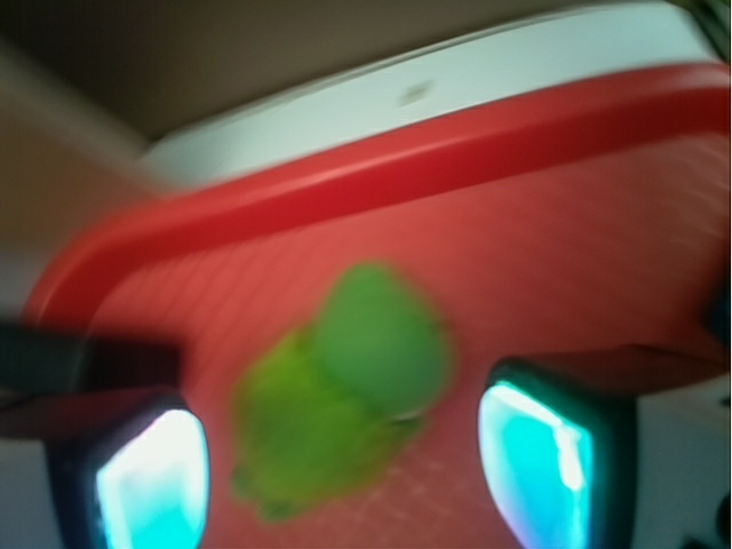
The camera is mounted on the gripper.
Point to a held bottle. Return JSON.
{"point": null}
Along the viewing direction, how far away is pixel (197, 249) (cm)? No need to be exact. Return JSON.
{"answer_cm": 13}
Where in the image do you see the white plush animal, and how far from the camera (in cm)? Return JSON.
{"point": null, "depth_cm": null}
How much distance separates the camera from pixel (723, 176) (cm)? No need to be exact. Return JSON.
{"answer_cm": 10}
